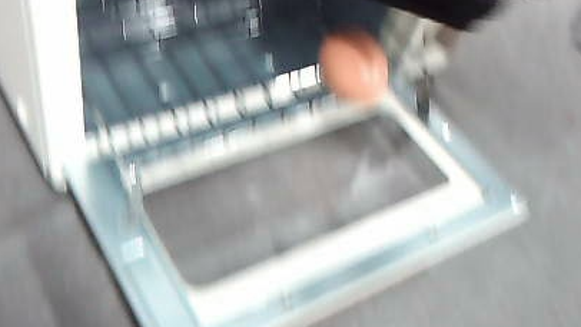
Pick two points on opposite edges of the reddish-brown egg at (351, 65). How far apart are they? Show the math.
Actual span ≈ 5.2 cm
Edges: (321, 65), (387, 65)
Apparent span = 387 − 321 = 66 px
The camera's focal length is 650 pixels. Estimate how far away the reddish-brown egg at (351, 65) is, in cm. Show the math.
Depth = focal length × actual span ÷ apparent span = 650 × 5.2 ÷ 66 = 51.2 cm
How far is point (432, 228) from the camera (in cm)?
50.4
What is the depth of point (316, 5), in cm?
59.5
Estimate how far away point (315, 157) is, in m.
0.53
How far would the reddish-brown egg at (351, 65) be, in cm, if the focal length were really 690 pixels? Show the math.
Depth = focal length × actual span ÷ apparent span = 690 × 5.2 ÷ 66 = 54.4 cm
